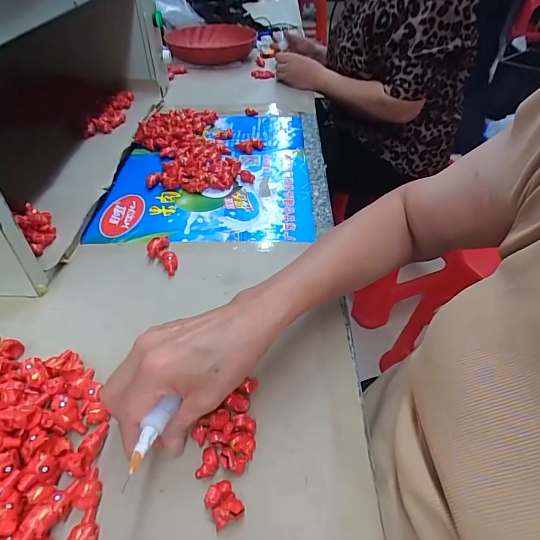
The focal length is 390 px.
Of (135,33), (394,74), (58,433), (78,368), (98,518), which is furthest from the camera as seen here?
(394,74)

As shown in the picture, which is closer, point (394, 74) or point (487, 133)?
point (394, 74)

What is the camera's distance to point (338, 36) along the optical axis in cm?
87.5

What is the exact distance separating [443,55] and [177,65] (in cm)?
60.6

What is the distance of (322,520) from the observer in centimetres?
27.1

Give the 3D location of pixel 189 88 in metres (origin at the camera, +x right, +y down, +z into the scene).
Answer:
(-0.187, -0.423, 0.918)

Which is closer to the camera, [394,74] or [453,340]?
[453,340]

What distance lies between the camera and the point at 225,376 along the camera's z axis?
273 mm

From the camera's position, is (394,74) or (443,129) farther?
(443,129)

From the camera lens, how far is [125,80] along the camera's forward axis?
803mm

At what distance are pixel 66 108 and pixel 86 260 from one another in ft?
1.329

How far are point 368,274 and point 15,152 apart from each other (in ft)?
2.357

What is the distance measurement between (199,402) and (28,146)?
691mm

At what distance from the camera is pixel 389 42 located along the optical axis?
0.746 m

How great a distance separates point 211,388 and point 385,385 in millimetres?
220

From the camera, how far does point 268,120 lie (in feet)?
2.504

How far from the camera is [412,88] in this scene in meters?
0.761

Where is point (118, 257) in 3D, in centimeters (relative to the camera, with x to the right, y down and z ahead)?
(-18.0, -1.5, 46.8)

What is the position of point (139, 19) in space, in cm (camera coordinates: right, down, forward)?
(-23.7, -45.6, 71.4)

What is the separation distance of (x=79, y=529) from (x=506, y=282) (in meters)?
0.316

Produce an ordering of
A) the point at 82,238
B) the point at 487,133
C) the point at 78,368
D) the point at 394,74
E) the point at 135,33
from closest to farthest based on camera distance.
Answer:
the point at 78,368
the point at 82,238
the point at 135,33
the point at 394,74
the point at 487,133

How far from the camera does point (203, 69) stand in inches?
40.20

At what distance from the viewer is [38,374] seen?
1.083ft
